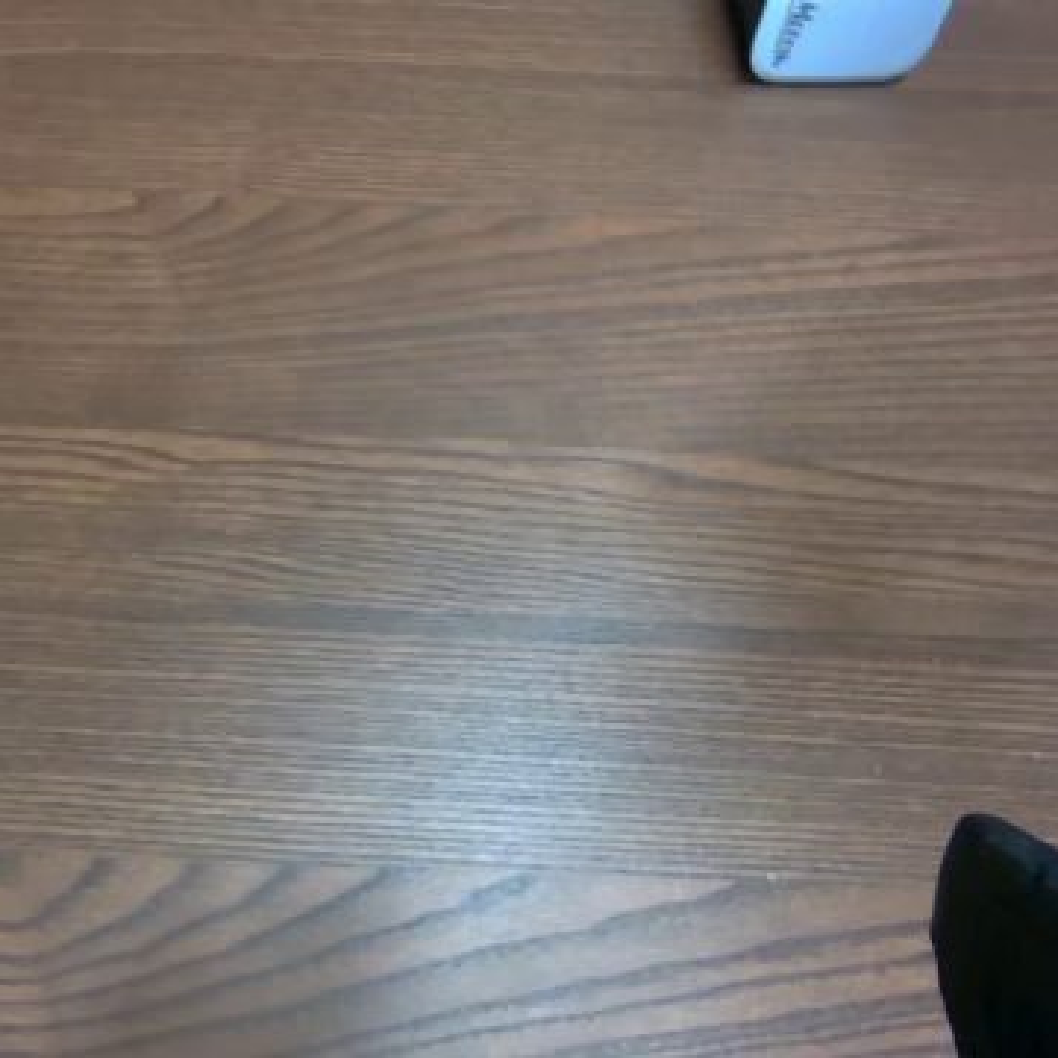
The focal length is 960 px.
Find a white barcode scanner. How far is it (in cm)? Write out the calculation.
Position in the image: (821, 42)
Edges: (747, 42), (933, 42)
Apparent size = 933 − 747 = 186 px
Real size ≈ 9.0 cm
Depth = focal length × real size / apparent size = 960 × 9.0 / 186 = 46.5 cm
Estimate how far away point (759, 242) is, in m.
0.433
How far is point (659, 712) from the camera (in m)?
0.344
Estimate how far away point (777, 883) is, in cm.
32.3
